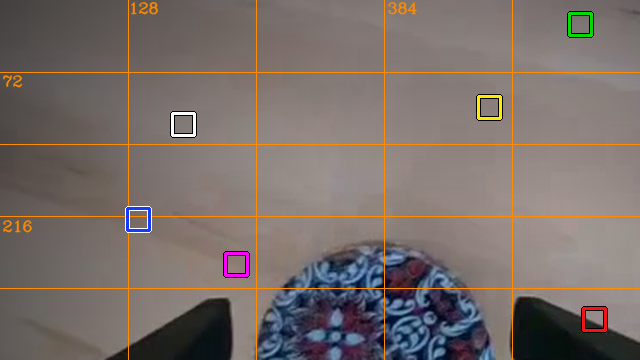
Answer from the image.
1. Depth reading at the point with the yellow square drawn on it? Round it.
17 cm.
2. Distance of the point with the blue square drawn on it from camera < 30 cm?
Yes.
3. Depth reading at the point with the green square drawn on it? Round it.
17 cm.
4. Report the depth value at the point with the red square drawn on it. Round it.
17 cm.
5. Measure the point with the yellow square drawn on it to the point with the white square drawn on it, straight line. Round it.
10 cm.
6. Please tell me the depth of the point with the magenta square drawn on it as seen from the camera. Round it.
19 cm.
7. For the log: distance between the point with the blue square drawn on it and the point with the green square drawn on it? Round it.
16 cm.
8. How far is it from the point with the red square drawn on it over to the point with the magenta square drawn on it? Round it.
12 cm.
